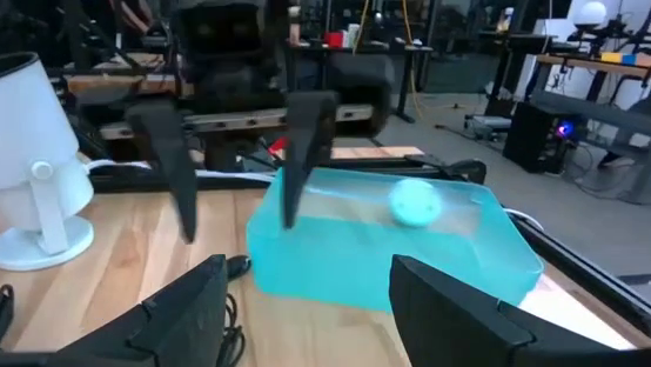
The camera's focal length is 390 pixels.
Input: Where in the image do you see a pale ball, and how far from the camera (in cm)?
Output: (417, 204), 48.1 centimetres
